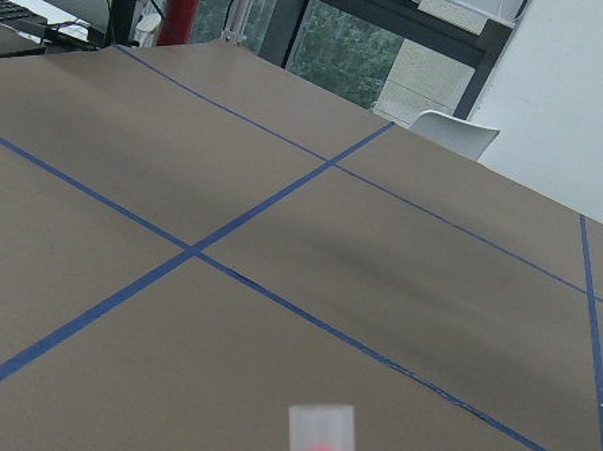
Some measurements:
Depth ordering question: the point at (537, 219) in front of the point at (560, 92) relative to the camera? (Y/N) -> Y.
Which one's nearer, the point at (529, 289) or the point at (222, 323)? -> The point at (222, 323).
Report the depth value at the point at (425, 151). Report lengths in mm. -> About 1184 mm.
Range to the point at (496, 405)? Report lengths in mm. -> About 539 mm.
Using depth, how far is the point at (529, 289) from the point at (537, 219)? Report lengths in mm. -> About 315 mm.
how about the point at (499, 204), is it farther than 2000 mm from the camera
(Y/N) -> N.
Tell me the distance between the point at (425, 151) and the point at (222, 323). Report lengths in mm. -> About 781 mm.
Estimate how far the point at (499, 204) lies from the point at (560, 92) in the physical scene. Report lengths in mm. -> About 1388 mm.
